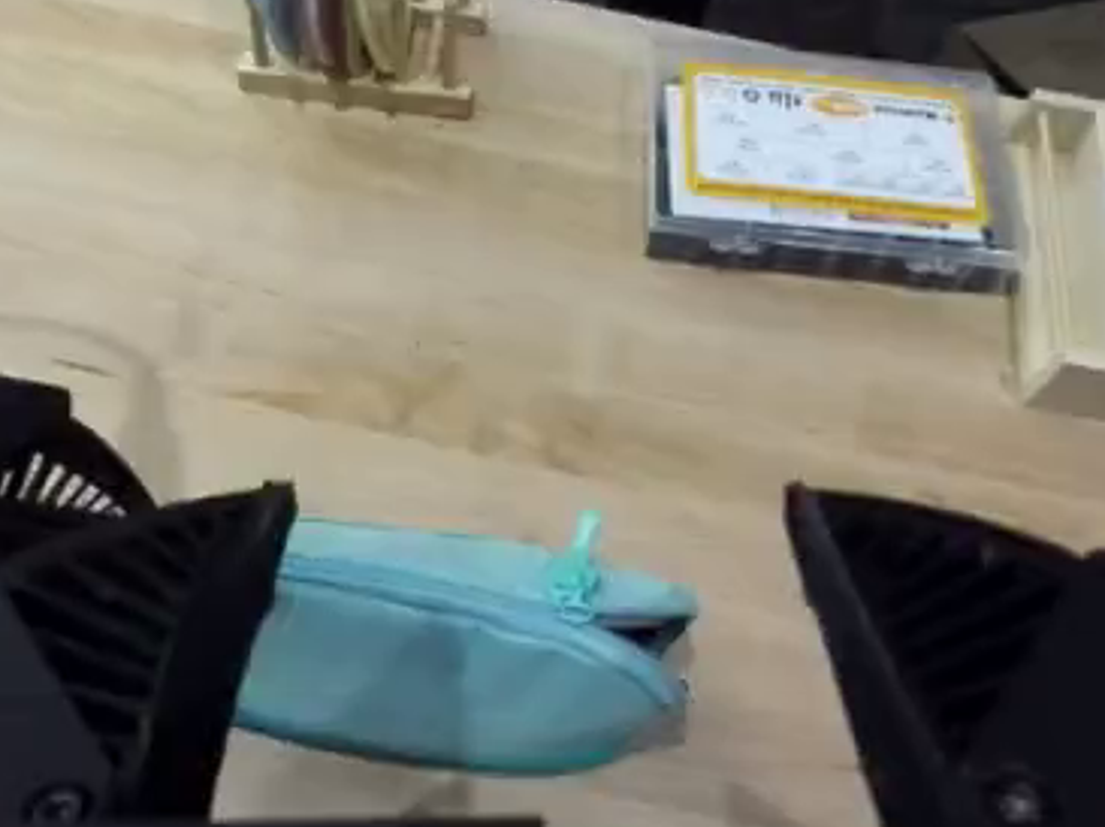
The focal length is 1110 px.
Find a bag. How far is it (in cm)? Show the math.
Position in the image: (460, 650)
Opposite edges: (466, 535), (466, 768)
Apparent size = 768 - 535 = 233 px
True size ≈ 8.7 cm
Depth = focal length · true size / apparent size = 1110 · 8.7 / 233 = 41.4 cm
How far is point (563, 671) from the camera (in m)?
0.381
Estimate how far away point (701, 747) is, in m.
0.456
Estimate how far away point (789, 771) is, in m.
0.455
